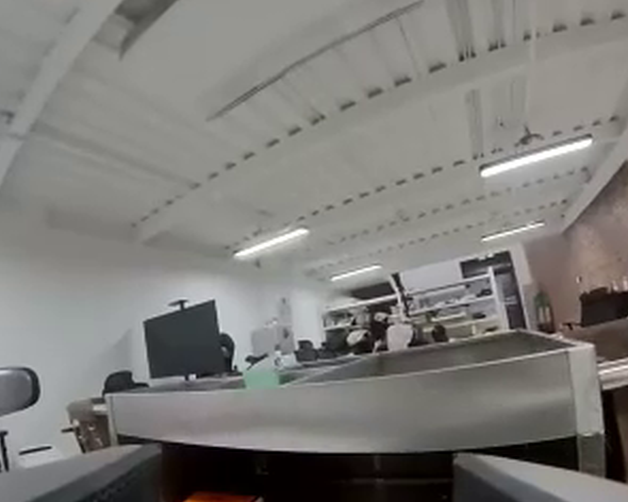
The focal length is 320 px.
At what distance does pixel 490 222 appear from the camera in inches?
182.14

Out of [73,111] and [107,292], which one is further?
[107,292]

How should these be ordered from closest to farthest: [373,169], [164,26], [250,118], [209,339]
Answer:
[164,26] → [250,118] → [209,339] → [373,169]

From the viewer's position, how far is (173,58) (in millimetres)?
1488

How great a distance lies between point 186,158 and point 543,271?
193.83 inches

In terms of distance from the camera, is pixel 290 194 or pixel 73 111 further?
pixel 290 194

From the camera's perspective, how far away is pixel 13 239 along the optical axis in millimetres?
2498

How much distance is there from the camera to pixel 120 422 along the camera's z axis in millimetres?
486

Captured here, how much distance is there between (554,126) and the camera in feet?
10.743

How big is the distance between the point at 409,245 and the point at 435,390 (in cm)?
500.3

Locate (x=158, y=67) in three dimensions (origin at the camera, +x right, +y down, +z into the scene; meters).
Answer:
(-0.810, -1.002, 1.512)

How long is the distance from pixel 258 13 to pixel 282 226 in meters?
3.651

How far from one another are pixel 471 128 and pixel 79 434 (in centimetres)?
392.2

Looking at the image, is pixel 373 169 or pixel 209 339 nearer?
pixel 209 339

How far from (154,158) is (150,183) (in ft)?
1.587

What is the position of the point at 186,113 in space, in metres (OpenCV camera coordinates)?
(-0.981, -1.091, 2.337)

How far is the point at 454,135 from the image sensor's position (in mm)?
3327

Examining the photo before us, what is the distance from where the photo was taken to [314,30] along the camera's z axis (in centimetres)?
153.9

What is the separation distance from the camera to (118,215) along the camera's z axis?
11.619 ft

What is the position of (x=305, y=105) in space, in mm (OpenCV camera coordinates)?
(-64, -1212, 2575)

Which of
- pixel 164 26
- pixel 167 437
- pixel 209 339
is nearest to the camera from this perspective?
pixel 167 437

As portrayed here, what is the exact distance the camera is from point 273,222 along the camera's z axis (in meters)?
4.801

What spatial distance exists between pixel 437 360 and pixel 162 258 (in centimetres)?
441.4
